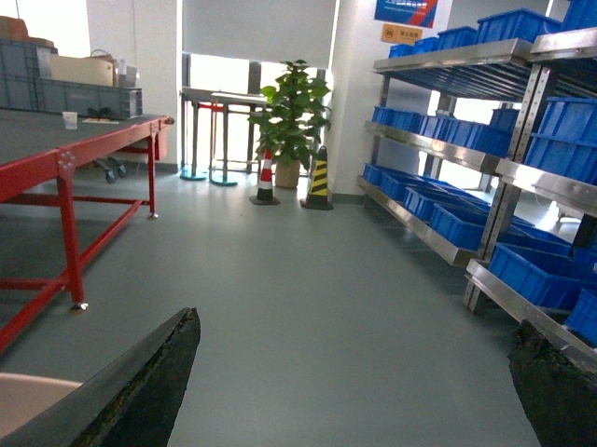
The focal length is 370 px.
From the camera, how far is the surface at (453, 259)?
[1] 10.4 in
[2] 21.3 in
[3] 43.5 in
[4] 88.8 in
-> 4
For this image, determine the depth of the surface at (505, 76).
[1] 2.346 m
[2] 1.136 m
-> 1
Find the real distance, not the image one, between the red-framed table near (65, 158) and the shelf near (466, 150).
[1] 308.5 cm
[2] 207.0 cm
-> 2
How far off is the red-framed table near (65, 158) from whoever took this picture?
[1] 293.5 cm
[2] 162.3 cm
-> 2
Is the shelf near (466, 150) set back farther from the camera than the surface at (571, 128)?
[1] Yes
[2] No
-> 1
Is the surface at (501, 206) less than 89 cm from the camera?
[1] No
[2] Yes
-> 1
